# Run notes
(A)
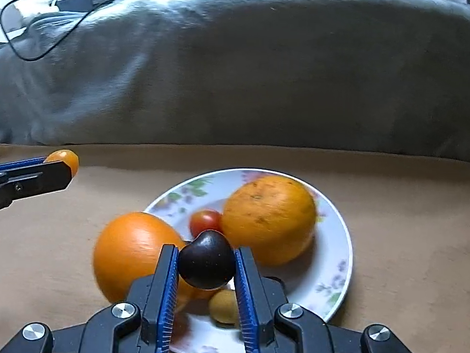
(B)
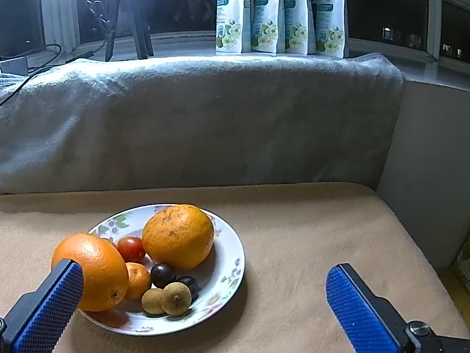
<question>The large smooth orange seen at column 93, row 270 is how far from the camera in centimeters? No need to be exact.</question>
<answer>21 cm</answer>
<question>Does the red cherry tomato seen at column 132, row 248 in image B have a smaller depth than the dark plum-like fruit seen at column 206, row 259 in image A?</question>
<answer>no</answer>
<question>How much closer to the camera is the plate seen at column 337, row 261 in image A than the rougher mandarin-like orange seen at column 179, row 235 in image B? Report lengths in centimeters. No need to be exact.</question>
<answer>8 cm</answer>
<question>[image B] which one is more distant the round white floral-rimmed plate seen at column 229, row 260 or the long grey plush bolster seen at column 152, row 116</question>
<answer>the long grey plush bolster</answer>
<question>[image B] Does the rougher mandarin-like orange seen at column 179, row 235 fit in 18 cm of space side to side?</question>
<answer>yes</answer>
